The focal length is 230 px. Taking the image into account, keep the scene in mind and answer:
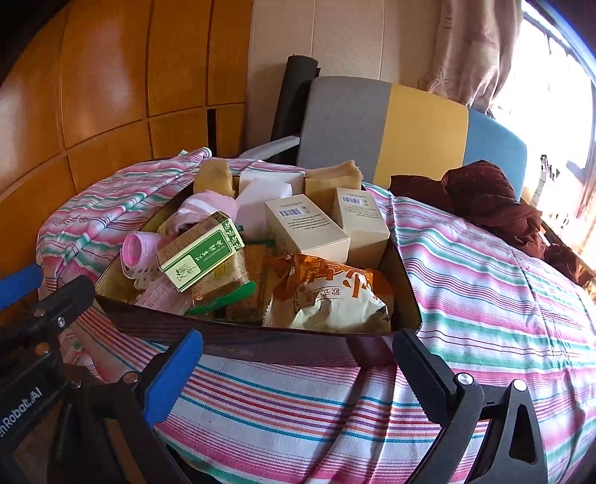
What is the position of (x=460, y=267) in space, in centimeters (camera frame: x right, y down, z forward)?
(24.7, 0.9, 28.3)

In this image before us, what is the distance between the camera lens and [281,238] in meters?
0.219

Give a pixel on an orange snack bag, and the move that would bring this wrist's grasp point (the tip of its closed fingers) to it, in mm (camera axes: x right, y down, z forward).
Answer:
[328,293], offset (20, -15, 24)

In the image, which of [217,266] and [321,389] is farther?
[217,266]

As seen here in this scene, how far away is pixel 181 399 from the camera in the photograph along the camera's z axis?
13.6cm

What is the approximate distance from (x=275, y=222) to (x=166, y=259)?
0.374ft

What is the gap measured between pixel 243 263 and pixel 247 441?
144 millimetres

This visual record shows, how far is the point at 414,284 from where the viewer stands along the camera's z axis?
232 mm

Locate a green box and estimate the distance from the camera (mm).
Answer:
[201,253], 174 mm

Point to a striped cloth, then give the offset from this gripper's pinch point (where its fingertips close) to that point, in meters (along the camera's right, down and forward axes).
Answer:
(465, 268), offset (0.256, -0.026, 0.153)

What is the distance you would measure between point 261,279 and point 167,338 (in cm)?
9.9

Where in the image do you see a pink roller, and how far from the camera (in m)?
(136, 249), 0.176 m

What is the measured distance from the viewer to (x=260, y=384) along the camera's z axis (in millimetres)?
155

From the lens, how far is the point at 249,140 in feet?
4.480

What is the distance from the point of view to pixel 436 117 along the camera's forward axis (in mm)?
708

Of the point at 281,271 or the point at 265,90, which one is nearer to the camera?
the point at 281,271

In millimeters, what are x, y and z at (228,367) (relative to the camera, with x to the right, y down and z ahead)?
(-55, 84, 163)

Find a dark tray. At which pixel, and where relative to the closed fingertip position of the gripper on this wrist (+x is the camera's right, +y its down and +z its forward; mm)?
(260, 341), offset (-25, 16, 14)

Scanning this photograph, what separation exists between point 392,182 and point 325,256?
60.4 centimetres

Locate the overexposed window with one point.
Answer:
(559, 123)

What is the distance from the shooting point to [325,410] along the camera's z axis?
14.2 cm

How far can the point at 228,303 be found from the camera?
172 millimetres
